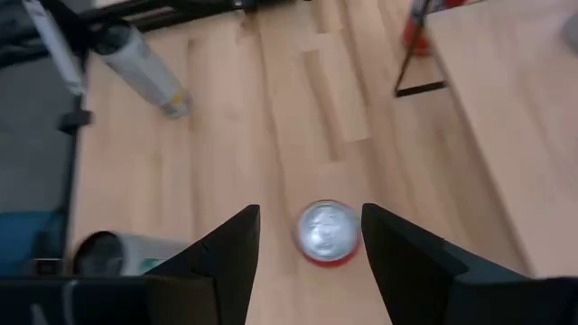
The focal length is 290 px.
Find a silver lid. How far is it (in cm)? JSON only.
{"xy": [329, 232], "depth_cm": 26.6}
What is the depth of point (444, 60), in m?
0.282
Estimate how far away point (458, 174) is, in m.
0.388
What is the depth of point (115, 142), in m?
0.481
